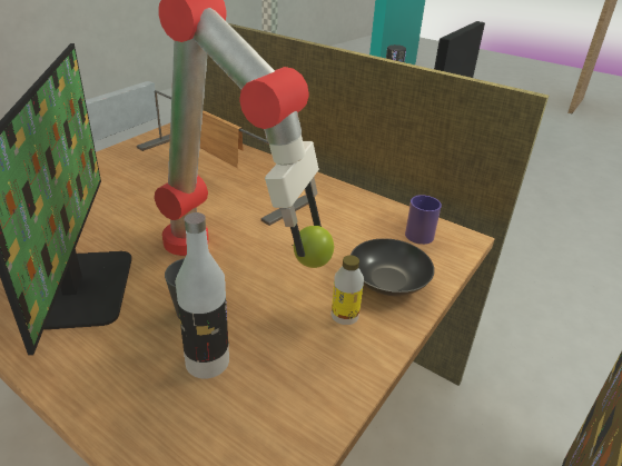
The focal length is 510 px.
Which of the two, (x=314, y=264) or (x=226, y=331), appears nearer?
(x=226, y=331)

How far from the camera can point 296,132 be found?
32.49 inches

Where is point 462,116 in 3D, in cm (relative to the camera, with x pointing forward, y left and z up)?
(122.0, -36.5, 28.2)

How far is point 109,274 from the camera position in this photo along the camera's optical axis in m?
1.06

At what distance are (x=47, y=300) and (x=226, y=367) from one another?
1.031ft

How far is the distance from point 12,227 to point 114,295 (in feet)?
1.11

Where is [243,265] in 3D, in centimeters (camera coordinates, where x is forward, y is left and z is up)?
(112.0, 14.9, -7.0)

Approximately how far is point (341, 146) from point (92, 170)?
0.69 m

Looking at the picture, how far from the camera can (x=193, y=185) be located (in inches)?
41.82

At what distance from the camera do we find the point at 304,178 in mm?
885

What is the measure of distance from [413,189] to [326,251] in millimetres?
545

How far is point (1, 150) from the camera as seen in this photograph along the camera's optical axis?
2.184 ft

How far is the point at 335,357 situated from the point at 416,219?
41.4cm

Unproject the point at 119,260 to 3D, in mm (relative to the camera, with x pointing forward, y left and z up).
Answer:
(1095, 413, -60)

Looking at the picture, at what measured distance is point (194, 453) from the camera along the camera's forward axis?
0.77m

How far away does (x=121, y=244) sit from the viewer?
1.16m

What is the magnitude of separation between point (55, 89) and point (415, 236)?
81.7 centimetres

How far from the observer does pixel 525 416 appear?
61.69 inches

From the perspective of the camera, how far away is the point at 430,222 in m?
1.18
